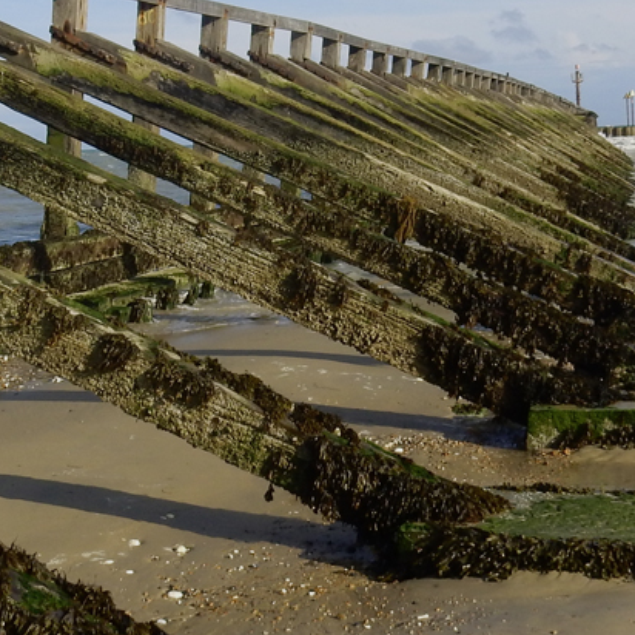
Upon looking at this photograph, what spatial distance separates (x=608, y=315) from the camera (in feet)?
20.3

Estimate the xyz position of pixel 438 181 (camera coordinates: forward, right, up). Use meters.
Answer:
(7.83, 0.77, 0.88)

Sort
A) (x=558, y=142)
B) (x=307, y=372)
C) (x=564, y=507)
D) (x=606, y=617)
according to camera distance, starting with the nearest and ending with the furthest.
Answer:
(x=606, y=617) → (x=564, y=507) → (x=307, y=372) → (x=558, y=142)

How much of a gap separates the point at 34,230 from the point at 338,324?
1741 cm

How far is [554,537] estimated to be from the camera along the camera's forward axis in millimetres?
3947

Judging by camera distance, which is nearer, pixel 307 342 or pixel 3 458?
pixel 3 458

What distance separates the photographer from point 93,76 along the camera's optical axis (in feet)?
21.3

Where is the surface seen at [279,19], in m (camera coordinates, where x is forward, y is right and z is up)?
(14.75, -0.47, 3.66)

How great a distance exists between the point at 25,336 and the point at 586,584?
188 centimetres

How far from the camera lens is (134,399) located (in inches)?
146

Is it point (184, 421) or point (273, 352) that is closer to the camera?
point (184, 421)

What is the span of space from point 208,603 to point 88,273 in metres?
5.47

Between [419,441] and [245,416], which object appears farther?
[419,441]

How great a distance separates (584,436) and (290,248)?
5.31ft

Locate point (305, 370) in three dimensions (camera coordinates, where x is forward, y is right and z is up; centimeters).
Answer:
(774, -8, -33)

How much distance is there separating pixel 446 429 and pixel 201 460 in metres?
1.33

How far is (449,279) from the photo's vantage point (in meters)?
4.91

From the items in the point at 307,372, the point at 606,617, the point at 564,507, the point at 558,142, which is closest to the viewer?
the point at 606,617

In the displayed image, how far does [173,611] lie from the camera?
3794 mm

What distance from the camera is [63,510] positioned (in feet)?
15.9

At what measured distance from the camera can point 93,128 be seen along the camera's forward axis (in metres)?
4.75

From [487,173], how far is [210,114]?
15.1 feet

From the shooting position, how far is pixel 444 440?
5916mm
